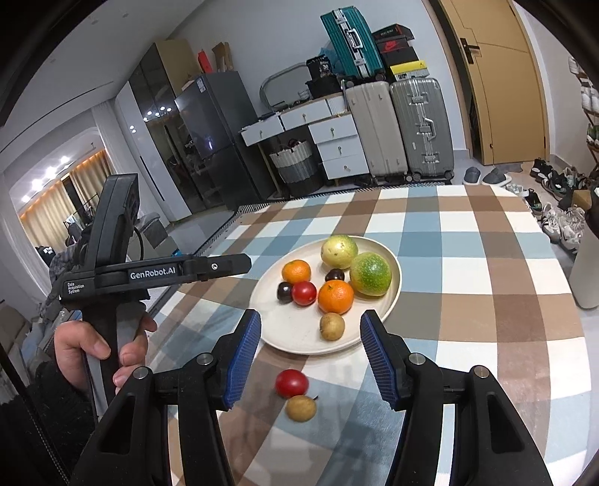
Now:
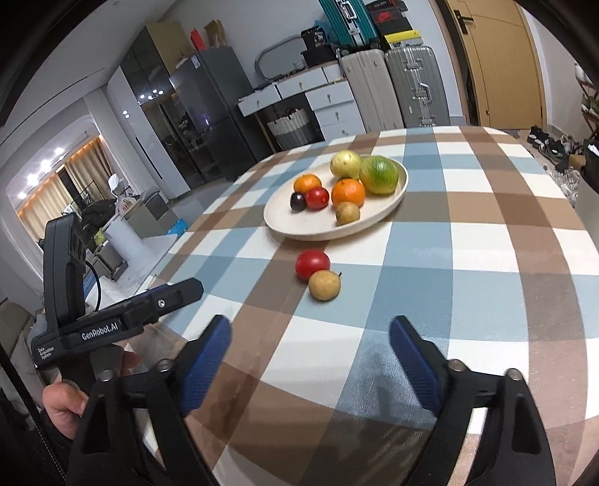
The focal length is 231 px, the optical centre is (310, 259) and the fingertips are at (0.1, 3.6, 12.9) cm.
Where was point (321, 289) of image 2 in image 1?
[297, 413]
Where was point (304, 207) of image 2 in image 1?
[290, 300]
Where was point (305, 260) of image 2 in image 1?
[285, 380]
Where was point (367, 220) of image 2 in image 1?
[350, 336]
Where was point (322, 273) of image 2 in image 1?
[299, 398]
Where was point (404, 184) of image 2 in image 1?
[398, 284]
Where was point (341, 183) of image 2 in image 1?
[328, 286]
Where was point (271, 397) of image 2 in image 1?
out of view
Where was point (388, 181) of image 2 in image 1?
[379, 287]
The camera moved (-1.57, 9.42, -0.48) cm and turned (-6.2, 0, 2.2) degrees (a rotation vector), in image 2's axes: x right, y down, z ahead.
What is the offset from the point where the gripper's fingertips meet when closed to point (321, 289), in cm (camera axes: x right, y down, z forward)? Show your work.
In image 1: (297, 413)
Lens distortion: too large to triangulate
Depth: about 18.7 cm
Right of the camera = (x - centre x) * depth / focal length = (321 - 310) * 18.7 / 231 = 0.9 cm
Down from the camera = (y - centre y) * depth / focal length = (289 - 259) * 18.7 / 231 = 2.4 cm
From the fingertips = (right, down, depth) - fingertips = (0.9, 2.4, 18.7) - (0.1, 3.6, 12.9) = (0.8, -1.2, 5.8) cm
Between the fingers? no
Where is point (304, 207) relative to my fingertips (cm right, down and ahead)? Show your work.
In image 1: (290, 300)
Lens distortion: small
With the camera's turn undone = (290, 300) rotated by (6.2, 0, -2.2) degrees = (291, 275)
Disparity in y = 275 - 207 = 68 px
Pixels from centre = 275 - 259 = 16 px
Depth = (focal length * move down - pixels from centre * move ahead) / disparity = (231 * 9.42 - 16 * (-0.48)) / 68 = (2176.02 - (-7.68)) / 68 = 2183.7 / 68 = 32.1 cm
Right of the camera: about -0.9 cm
Down from the camera: about -7.4 cm
From the fingertips = (right, down, depth) - fingertips = (-0.9, -7.4, 32.1) - (0.1, 3.6, 12.9) = (-1.0, -11.0, 19.2) cm
Between the fingers? no
